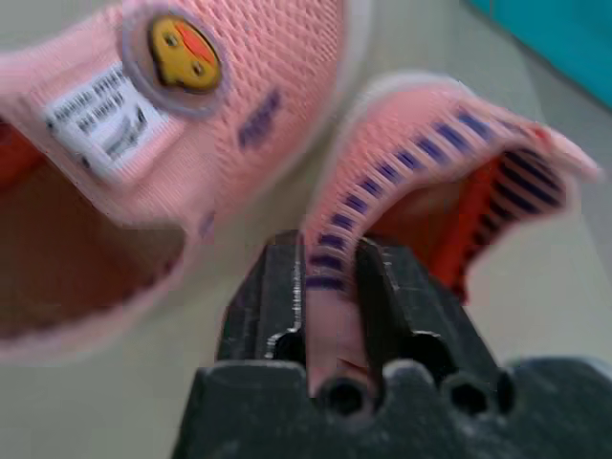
Say how much deeper the spot at 405,189 sits than the spot at 452,320. I need it in metres.
0.027 meters
Let me know the depth of the spot at 393,173. I need it in metres.
0.091 meters
Compute the norm of the vector from the spot at 452,320 to the spot at 455,314. I need it in metres.
0.002 meters
Which is nearer to the camera, would you say: the spot at 376,208 or the spot at 455,314?
the spot at 455,314
Can you tell how far the spot at 346,229 is from the camera? I need it in metres.
0.096 meters
Find the distance between the spot at 277,255 and the camera. I need it in metres.
0.085 meters
Please compute the straight-line distance between the spot at 393,173 and the spot at 376,208. I need it in metres.
0.010 meters
